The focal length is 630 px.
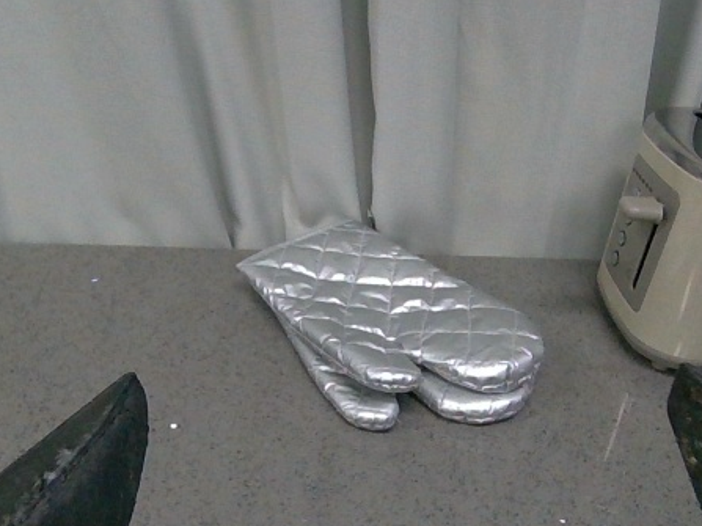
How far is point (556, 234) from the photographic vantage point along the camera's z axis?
2.236 feet

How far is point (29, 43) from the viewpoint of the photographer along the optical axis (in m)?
0.573

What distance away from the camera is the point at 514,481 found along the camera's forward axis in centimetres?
43.6

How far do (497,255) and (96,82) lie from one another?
450mm

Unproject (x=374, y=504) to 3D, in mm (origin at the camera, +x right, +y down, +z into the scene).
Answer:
(16, 161, 416)

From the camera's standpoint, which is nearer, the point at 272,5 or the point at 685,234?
the point at 685,234

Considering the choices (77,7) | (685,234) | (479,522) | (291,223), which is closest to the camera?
(479,522)

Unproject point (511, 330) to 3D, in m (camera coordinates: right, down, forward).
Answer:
(0.128, 0.054, 0.504)

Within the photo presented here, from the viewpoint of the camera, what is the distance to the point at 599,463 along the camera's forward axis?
0.453 meters

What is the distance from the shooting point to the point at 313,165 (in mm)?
630

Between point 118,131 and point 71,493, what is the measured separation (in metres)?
0.600

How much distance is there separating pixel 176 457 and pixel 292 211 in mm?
306

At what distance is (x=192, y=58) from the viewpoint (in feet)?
1.933

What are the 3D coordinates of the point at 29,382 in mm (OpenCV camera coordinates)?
(-261, 97, 500)

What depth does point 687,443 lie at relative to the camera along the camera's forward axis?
3.69 inches

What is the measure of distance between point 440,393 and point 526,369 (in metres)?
0.068

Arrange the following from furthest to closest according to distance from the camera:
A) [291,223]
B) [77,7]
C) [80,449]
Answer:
[291,223] → [77,7] → [80,449]

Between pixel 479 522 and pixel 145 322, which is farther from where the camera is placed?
pixel 145 322

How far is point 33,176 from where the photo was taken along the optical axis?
2.124ft

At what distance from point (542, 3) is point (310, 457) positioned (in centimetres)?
43.3

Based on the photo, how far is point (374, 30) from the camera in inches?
21.46

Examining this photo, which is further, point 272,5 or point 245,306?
point 245,306

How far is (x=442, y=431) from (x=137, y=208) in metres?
0.399
